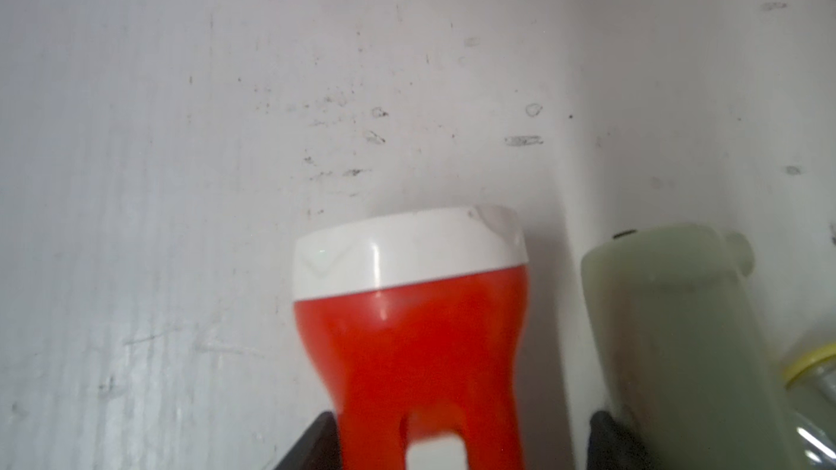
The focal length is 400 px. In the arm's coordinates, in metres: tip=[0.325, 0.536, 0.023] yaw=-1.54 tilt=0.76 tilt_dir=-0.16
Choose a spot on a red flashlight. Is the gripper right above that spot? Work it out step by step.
Red flashlight: pixel (418, 347)
Spot straight below the gripper: (468, 433)
Gap right in the picture ≈ -0.015 m
Gap up in the picture ≈ 0.019 m
Picture right, in the arm's axes = (cos(yaw), sin(yaw)) = (cos(-1.54), sin(-1.54)) = (0.031, -1.000)
Picture up, in the arm's axes = (-sin(yaw), cos(yaw)) = (1.000, 0.031)
Move = gap right × picture right + gap up × picture up = -0.015 × (0.031, -1.000) + 0.019 × (1.000, 0.031) = (0.019, 0.016) m
Target = tip + move = (0.325, 0.536) + (0.019, 0.016) = (0.344, 0.552) m
Distance to move = √(0.019² + 0.016²) = 0.025 m
Lined up (within 0.02 m)? 0.025 ≥ 0.02, so no
